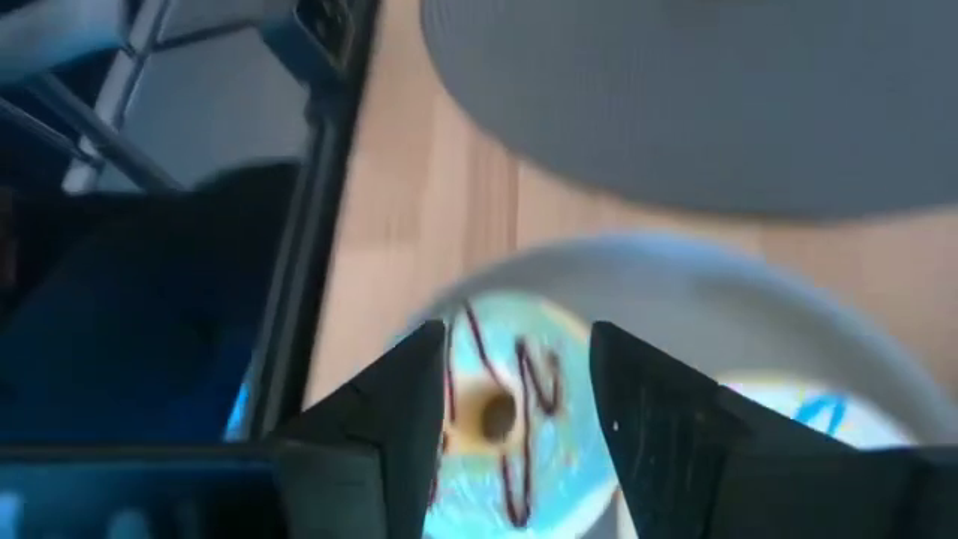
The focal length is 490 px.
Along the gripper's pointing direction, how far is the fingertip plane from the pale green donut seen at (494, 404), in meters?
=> About 0.027 meters
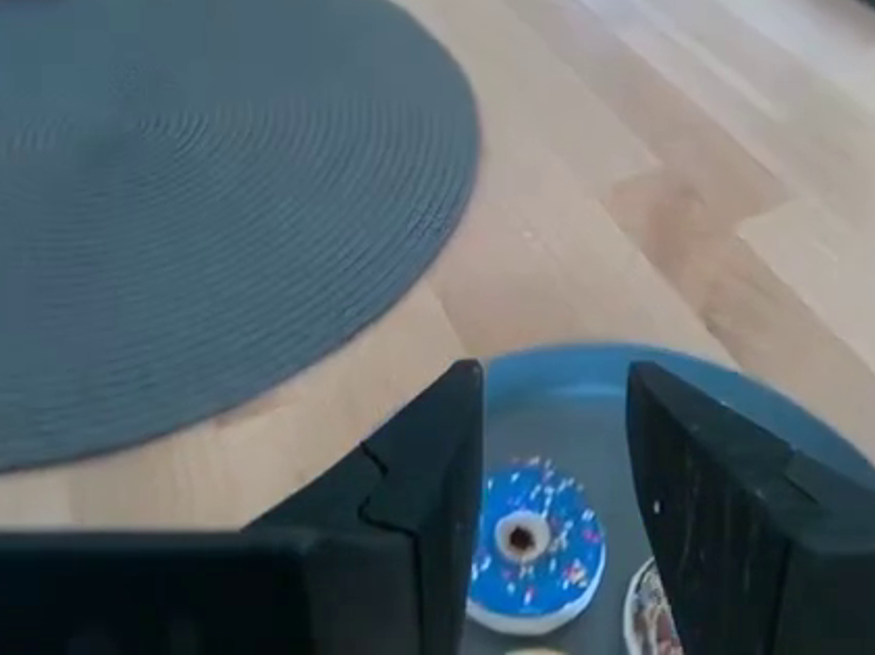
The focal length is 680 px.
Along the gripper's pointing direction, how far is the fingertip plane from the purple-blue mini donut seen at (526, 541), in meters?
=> About 0.060 meters
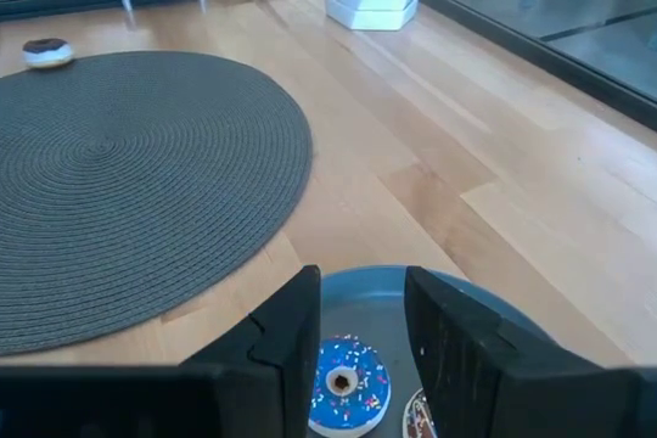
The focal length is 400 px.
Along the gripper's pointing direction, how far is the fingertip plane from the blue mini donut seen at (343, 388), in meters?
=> About 0.055 meters
